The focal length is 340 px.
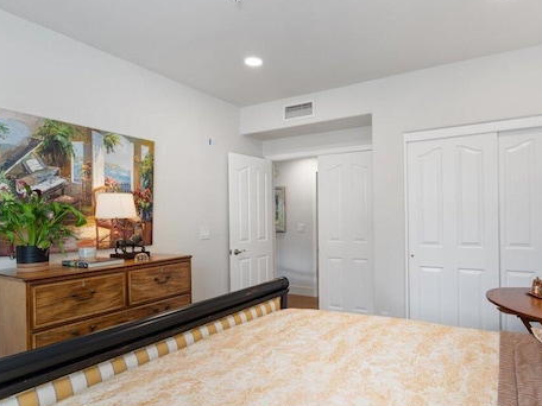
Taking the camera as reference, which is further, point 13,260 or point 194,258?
point 194,258

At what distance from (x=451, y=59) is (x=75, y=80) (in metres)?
3.02

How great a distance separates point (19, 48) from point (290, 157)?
9.15 ft

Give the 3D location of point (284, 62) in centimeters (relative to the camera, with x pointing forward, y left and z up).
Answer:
(304, -13, 121)

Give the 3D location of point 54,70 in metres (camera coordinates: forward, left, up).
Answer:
(2.68, 1.51, 0.93)

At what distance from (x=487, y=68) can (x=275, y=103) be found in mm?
2185

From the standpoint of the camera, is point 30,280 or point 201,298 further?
point 201,298

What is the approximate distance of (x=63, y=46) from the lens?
2.73 metres

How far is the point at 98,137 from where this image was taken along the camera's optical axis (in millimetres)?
2901

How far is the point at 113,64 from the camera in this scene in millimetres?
3038

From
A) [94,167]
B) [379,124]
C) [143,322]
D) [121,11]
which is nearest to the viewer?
[143,322]

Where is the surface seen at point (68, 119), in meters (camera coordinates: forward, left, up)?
(2.73, 1.45, 0.60)

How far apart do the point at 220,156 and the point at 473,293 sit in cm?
295

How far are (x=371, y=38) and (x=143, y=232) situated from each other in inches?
96.6

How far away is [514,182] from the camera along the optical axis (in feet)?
8.88

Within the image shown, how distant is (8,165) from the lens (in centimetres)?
237

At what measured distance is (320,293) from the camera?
171 inches

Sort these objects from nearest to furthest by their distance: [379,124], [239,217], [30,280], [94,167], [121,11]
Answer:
1. [30,280]
2. [121,11]
3. [94,167]
4. [379,124]
5. [239,217]

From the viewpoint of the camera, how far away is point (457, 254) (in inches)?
115

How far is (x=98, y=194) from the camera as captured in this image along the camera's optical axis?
9.28 ft

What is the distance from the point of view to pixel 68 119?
2.73 metres

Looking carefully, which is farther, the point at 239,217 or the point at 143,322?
the point at 239,217

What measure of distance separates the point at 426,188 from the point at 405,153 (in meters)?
0.38
